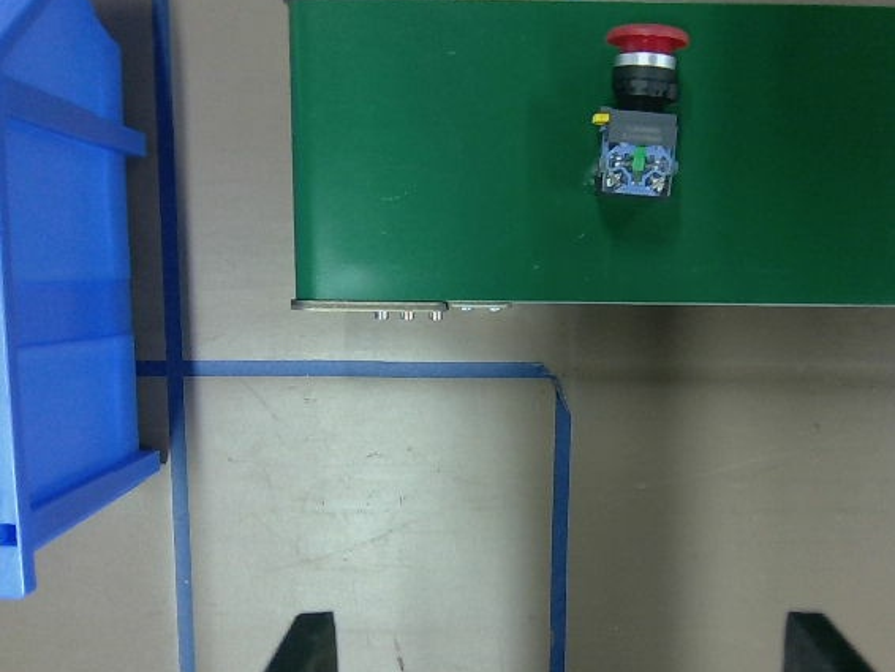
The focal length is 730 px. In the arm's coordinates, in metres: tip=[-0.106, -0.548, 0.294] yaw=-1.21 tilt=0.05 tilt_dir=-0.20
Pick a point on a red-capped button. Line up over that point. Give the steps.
Red-capped button: at (638, 37)
Going straight down, the gripper lands at: (521, 420)
Offset right in the image: about 0.058 m
Offset up in the image: about 0.202 m
Image right, in the arm's axes = (cos(yaw), sin(yaw)) = (cos(-1.21), sin(-1.21)) = (0.353, -0.936)
Image up, in the arm's axes = (-sin(yaw), cos(yaw)) = (0.936, 0.353)
Move = offset right * image right + offset up * image up = 0.058 * (0.353, -0.936) + 0.202 * (0.936, 0.353) = (0.210, 0.017) m
Target = tip + move = (-0.106, -0.548) + (0.210, 0.017) = (0.104, -0.531) m
Distance to move = sqrt(0.210^2 + 0.017^2) = 0.211 m
Lined up to begin with (within 0.02 m)? 0.211 >= 0.02, so no
